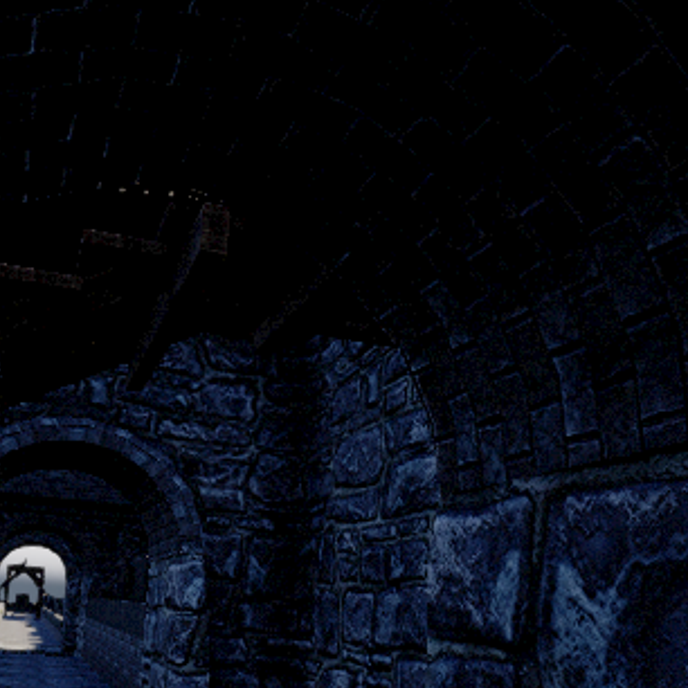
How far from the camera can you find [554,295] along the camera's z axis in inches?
114

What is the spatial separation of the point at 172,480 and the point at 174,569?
116 cm

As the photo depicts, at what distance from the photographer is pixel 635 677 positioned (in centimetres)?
237

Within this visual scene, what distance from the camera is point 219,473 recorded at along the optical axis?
922 centimetres

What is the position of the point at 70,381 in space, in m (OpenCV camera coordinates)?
(-1.51, 0.20, 3.81)

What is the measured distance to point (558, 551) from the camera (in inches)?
110

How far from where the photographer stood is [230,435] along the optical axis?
31.0ft

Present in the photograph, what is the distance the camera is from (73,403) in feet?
28.5

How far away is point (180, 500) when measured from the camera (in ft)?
28.8

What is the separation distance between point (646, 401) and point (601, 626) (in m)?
0.76

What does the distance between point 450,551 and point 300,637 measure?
598 centimetres

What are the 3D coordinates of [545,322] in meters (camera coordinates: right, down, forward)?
(0.71, -0.05, 2.96)

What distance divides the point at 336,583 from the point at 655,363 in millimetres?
6188

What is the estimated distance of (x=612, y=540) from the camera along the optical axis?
8.51ft

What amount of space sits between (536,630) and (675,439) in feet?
2.90

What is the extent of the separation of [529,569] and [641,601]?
0.54 m

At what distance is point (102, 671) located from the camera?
45.2 ft

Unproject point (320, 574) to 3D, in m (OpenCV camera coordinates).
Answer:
(-0.28, 2.80, 8.51)
